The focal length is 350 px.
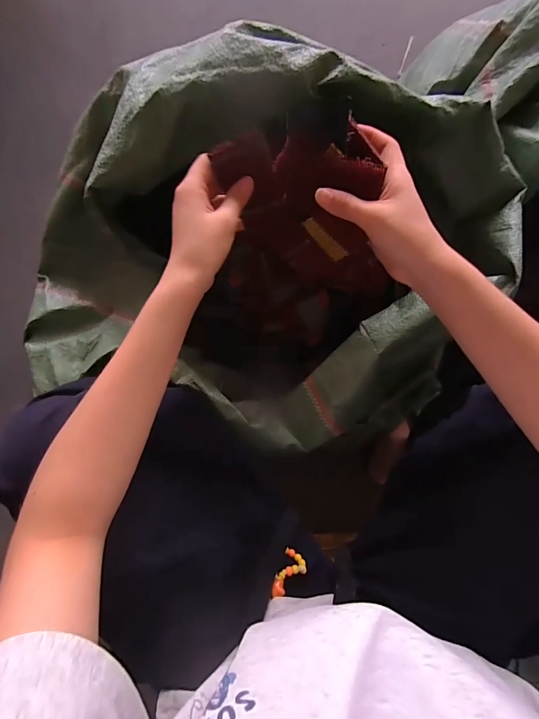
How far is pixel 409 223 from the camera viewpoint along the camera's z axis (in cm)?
28.8

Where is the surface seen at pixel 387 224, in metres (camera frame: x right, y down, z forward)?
(0.098, -0.113, 0.293)

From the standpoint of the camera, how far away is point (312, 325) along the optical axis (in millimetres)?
546

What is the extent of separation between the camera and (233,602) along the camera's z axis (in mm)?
358

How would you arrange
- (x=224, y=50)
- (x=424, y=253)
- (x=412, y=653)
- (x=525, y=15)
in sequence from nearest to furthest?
(x=412, y=653), (x=424, y=253), (x=224, y=50), (x=525, y=15)

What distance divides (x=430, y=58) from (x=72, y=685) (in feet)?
3.136

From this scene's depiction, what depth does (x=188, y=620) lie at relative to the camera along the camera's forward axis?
0.323m

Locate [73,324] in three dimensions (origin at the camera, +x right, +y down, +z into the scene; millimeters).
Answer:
(-338, -61, 605)

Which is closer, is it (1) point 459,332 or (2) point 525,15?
(1) point 459,332

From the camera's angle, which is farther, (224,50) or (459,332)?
(224,50)

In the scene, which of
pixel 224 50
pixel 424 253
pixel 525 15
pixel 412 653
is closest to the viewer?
pixel 412 653

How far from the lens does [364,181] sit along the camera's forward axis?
30.5 cm

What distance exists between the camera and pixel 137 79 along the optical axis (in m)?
0.389

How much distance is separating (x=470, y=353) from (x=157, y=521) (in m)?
0.324

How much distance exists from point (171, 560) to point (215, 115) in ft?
1.497

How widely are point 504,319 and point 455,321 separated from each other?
0.035 m

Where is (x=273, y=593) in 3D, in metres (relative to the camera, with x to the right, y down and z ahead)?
(0.004, 0.261, 0.393)

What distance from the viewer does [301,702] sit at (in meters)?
0.201

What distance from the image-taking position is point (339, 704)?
0.684ft

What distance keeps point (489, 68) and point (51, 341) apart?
2.773ft

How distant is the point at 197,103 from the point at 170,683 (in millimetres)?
539

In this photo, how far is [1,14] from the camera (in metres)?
1.055

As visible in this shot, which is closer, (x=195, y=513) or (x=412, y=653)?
(x=412, y=653)
